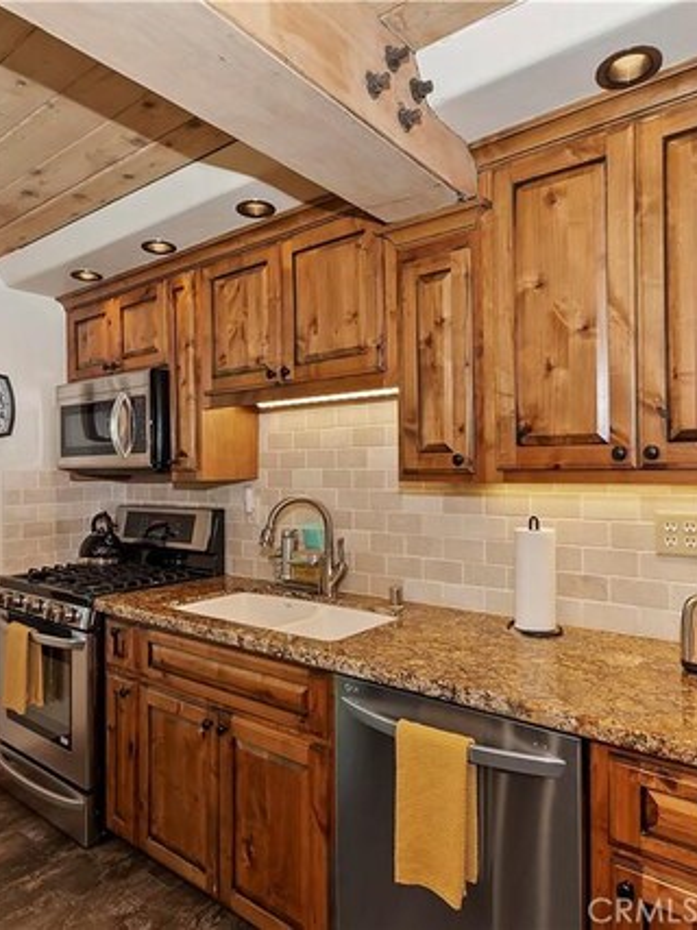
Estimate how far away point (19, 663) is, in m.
2.57
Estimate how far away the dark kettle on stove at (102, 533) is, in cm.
313.1
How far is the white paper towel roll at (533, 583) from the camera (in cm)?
178.5
